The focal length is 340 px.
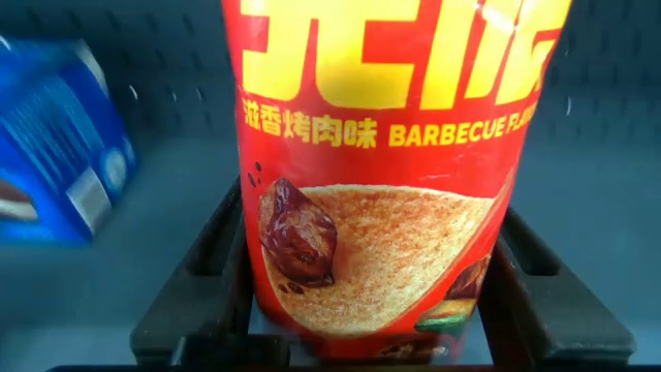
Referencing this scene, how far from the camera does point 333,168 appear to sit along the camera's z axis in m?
0.064

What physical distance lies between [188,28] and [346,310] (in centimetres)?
22.3

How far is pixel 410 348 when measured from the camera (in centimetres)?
8.6

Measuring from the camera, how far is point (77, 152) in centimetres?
18.3

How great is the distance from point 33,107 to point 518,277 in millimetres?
208

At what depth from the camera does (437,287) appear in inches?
3.08

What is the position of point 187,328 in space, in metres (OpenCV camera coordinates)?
(-0.032, 0.030, 0.073)

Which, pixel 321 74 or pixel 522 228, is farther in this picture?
pixel 522 228

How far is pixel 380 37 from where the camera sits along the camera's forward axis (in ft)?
0.174

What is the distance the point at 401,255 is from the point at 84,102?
0.659 ft

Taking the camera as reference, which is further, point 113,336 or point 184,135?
point 184,135

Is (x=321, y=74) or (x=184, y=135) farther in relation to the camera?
(x=184, y=135)

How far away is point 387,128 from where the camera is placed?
6.0 cm

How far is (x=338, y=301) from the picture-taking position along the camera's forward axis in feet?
0.255

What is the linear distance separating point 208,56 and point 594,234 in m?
0.303

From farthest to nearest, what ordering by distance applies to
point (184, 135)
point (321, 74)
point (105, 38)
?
1. point (184, 135)
2. point (105, 38)
3. point (321, 74)

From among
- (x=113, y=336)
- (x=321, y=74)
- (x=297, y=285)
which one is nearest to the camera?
(x=321, y=74)

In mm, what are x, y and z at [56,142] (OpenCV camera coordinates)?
(-140, -24, 169)

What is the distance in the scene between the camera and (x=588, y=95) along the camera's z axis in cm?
27.9

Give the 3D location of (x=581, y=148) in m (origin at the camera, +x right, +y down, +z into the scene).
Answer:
(0.234, -0.039, 0.315)

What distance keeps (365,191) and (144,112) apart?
0.258 metres

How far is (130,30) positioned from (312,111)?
0.228 m

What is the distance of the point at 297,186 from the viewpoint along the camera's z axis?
6.8cm
